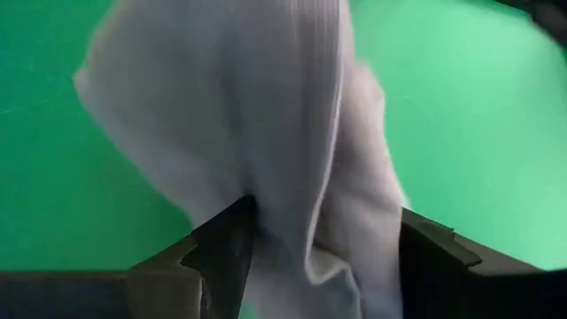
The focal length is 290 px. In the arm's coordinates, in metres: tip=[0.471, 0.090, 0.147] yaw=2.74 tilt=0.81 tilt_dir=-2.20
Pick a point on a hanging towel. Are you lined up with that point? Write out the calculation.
Hanging towel: pixel (265, 105)
Spot straight below the gripper: (315, 210)
Offset right in the picture ≈ -0.024 m
Offset up in the picture ≈ 0.025 m
Picture right, in the arm's axes = (cos(yaw), sin(yaw)) = (cos(2.74), sin(2.74)) = (-0.920, 0.391)
Picture up, in the arm's axes = (-sin(yaw), cos(yaw)) = (-0.391, -0.920)
Move = offset right × picture right + offset up × picture up = -0.024 × (-0.920, 0.391) + 0.025 × (-0.391, -0.920) = (0.012, -0.032) m
Target = tip + move = (0.471, 0.090) + (0.012, -0.032) = (0.483, 0.058) m
Distance to move = √(0.012² + (-0.032)²) = 0.034 m
Lined up (within 0.02 m)? 0.034 ≥ 0.02, so no
